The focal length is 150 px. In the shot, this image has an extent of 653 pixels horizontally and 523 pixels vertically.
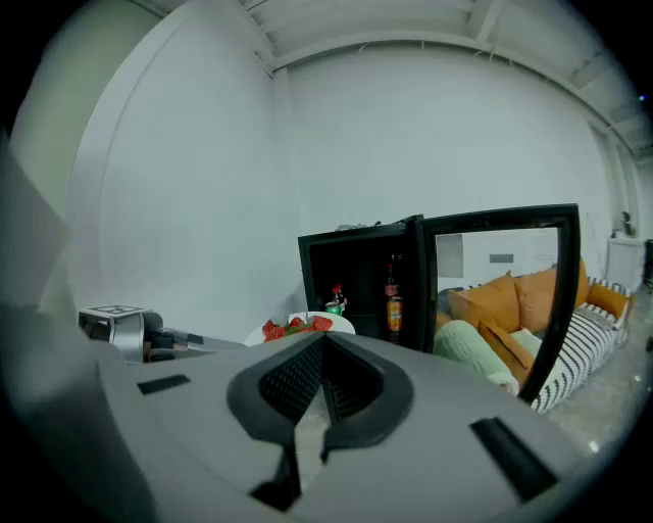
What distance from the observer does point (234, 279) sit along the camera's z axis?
0.56 metres

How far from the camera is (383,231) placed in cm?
41.7

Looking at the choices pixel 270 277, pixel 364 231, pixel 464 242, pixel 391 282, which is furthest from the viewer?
pixel 270 277

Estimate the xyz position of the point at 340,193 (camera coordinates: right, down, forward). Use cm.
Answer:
(6.9, -35.8, 79.4)

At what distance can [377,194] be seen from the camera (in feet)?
2.42

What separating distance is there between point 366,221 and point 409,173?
0.33 m

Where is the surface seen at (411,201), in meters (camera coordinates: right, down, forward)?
(0.421, -0.290, 0.689)

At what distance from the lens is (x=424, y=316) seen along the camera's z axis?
35.9 cm

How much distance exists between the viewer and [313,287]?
0.49m

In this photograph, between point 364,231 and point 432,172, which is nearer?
point 364,231

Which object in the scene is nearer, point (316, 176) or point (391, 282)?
point (391, 282)

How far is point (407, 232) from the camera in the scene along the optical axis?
39.6 centimetres

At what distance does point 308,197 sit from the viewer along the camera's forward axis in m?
0.85

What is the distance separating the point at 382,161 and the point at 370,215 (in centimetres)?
29.0

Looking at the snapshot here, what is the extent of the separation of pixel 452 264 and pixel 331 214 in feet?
2.09

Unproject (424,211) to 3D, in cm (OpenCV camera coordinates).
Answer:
(48.5, -23.8, 67.6)

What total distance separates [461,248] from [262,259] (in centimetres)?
75.2

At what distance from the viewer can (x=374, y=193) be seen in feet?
2.43

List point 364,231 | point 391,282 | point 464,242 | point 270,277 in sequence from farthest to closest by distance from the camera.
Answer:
point 270,277 > point 391,282 > point 364,231 > point 464,242

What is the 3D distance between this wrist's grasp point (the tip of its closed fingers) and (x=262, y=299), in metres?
0.66

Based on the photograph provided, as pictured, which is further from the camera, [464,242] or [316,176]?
[316,176]

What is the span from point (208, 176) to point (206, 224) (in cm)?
19.0

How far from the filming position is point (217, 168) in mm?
490

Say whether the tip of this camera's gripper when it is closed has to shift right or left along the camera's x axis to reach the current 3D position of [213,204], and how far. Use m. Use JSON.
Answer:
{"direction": "left", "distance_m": 0.423}

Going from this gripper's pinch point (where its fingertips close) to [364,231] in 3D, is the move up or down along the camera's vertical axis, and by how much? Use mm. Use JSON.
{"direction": "up", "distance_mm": 134}

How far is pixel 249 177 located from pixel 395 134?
2.552 feet

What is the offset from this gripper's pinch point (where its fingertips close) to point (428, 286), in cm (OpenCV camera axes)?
(26.2, 1.5, 24.2)
